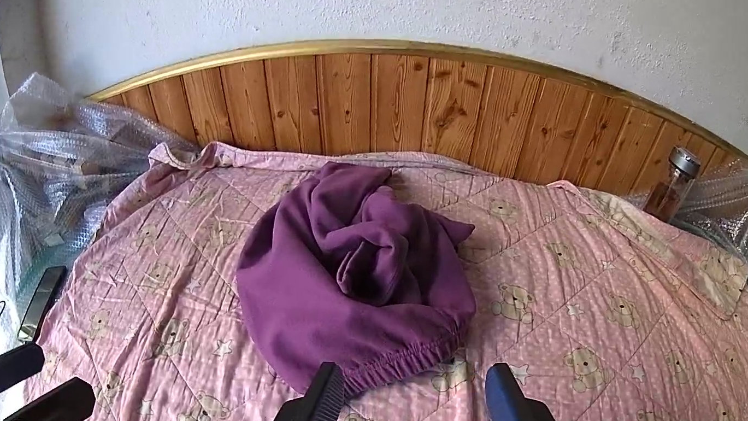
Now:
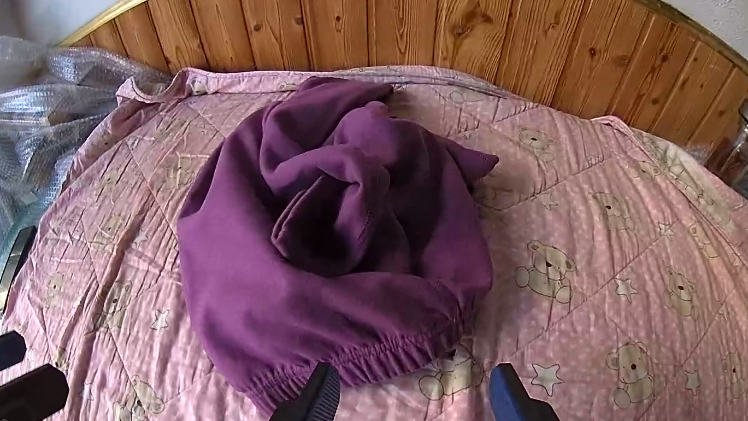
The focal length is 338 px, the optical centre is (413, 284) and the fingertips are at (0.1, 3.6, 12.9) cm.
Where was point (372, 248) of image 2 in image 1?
[398, 289]
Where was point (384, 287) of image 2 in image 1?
[409, 313]
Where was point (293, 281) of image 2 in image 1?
[353, 308]
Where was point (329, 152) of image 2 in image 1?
[368, 225]
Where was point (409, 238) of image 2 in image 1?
[419, 283]
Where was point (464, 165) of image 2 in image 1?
[451, 232]
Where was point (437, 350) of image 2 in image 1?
[444, 354]
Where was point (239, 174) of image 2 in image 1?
[296, 238]
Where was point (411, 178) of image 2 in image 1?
[418, 243]
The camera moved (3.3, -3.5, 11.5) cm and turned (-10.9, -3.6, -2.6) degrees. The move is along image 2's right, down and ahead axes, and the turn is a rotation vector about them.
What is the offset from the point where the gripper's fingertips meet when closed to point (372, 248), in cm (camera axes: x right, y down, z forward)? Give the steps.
Match in image 1: (398, 289)
Lens distortion: small
Corrected for the turn = (398, 289) rotated by (10.9, 3.6, 2.6) degrees = (421, 224)
Shift in x = 421 − 372 = 49 px
Pixels from centre = 421 − 413 = 8 px
Depth = (focal length × move right − pixels from centre × move ahead) ÷ shift = (338 × 3.3 − 8 × 11.5) ÷ 49 = (1115.4 − 92) ÷ 49 = 1023.4 ÷ 49 = 20.9 cm
Right of the camera = (x − centre x) × depth ÷ focal length = (372 − 413) × 20.9 ÷ 338 = -2.5 cm
Down from the camera = (y − centre y) × depth ÷ focal length = (248 − 284) × 20.9 ÷ 338 = -2.2 cm
From the fingertips = (right, down, depth) − fingertips = (-2.5, -2.2, 20.9) − (0.1, 3.6, 12.9) = (-2.6, -5.8, 8.0) cm
Would closing now pinch that exact spot? no
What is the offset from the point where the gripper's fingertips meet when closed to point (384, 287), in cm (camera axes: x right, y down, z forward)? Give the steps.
Match in image 1: (409, 313)
Lens distortion: small
Corrected for the turn = (409, 313) rotated by (10.9, 3.6, 2.6) degrees = (430, 249)
Shift in x = 430 − 384 = 46 px
Pixels from centre = 430 − 413 = 17 px
Depth = (focal length × move right − pixels from centre × move ahead) ÷ shift = (338 × 3.3 − 17 × 11.5) ÷ 46 = (1115.4 − 195.5) ÷ 46 = 919.9 ÷ 46 = 20.0 cm
Right of the camera = (x − centre x) × depth ÷ focal length = (384 − 413) × 20.0 ÷ 338 = -1.7 cm
Down from the camera = (y − centre y) × depth ÷ focal length = (287 − 284) × 20.0 ÷ 338 = 0.2 cm
From the fingertips = (right, down, depth) − fingertips = (-1.7, 0.2, 20.0) − (0.1, 3.6, 12.9) = (-1.8, -3.4, 7.1) cm
Would closing now pinch that exact spot? no
